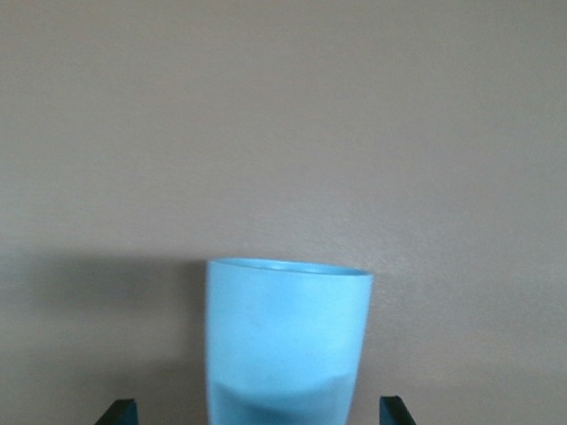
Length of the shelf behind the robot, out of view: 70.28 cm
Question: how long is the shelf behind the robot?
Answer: The shelf is 70.28 cm long.

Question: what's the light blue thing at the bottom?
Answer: It's a cup.

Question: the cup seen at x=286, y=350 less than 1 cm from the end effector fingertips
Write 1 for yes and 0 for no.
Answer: 0

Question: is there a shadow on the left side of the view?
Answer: Yes, there's a soft dark shadow on the left.

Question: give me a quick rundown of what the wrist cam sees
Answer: A light blue cup is near the bottom of the view against a plain grey surface, with its base cut off by the frame. Two dark gripper fingertips show at the bottom edge, one on each side of it. There's a soft shadow on the left.

